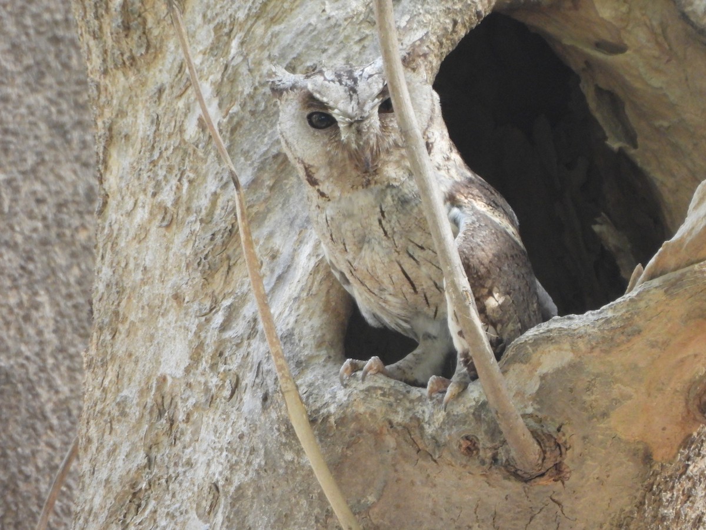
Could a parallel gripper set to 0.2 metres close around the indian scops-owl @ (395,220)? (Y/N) Y
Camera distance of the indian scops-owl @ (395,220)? 27.0 inches
